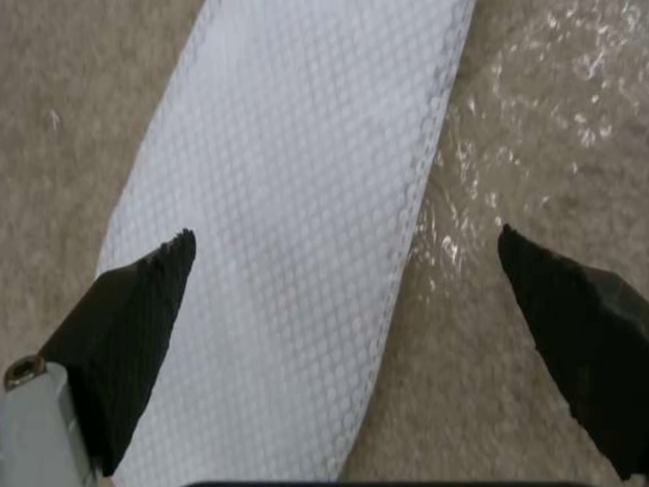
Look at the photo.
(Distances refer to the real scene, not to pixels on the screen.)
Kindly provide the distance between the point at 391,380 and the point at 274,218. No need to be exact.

57 millimetres

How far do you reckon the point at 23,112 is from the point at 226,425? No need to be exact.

144 millimetres

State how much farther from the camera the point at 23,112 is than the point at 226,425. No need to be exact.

38 millimetres

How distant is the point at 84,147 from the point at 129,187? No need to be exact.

33 millimetres

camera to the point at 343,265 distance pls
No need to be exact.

120 millimetres

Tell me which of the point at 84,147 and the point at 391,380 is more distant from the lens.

the point at 84,147

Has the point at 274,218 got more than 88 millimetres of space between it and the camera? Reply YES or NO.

YES

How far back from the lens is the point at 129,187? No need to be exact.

141 millimetres

